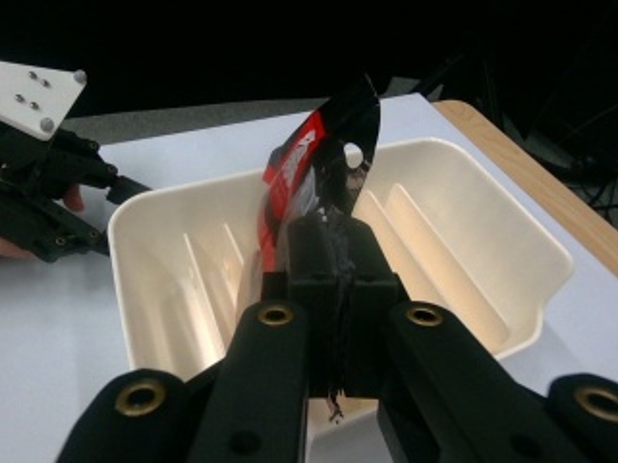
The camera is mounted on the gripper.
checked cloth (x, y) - Checked cloth not found
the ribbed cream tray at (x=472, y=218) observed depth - 12 inches
